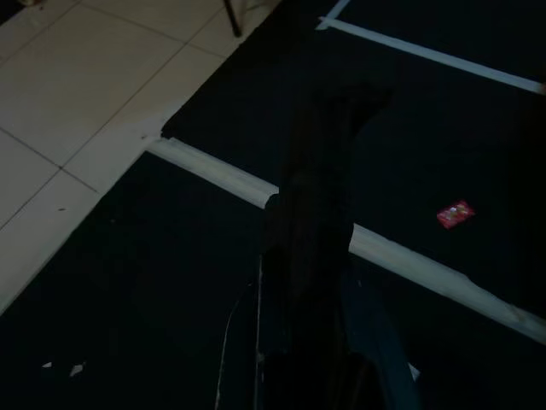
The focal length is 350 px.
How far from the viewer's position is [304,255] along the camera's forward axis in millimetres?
78

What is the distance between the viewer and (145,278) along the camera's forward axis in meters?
0.797

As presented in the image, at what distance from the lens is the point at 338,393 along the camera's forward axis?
6.7 centimetres

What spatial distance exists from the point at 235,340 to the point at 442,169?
0.881 metres

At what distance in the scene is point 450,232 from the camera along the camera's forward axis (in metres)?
0.770

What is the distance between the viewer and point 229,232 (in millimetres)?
824

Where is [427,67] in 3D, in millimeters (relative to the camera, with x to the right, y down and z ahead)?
(443, -384, 995)

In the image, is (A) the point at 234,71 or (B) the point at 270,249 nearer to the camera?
(B) the point at 270,249

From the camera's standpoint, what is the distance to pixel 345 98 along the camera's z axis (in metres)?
0.098

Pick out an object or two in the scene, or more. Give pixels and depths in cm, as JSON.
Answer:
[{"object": "small red wrapper", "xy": [455, 214], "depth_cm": 78.5}]

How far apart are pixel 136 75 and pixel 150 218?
53.5 cm

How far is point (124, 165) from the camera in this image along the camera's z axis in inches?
37.63

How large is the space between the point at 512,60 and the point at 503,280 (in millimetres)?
648

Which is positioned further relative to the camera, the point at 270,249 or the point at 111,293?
the point at 111,293

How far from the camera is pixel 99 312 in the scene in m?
0.775

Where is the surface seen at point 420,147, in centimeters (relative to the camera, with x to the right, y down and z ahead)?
(36.9, -13.7, 87.4)

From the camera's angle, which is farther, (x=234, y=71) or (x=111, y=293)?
(x=234, y=71)

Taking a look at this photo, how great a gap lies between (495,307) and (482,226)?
172mm
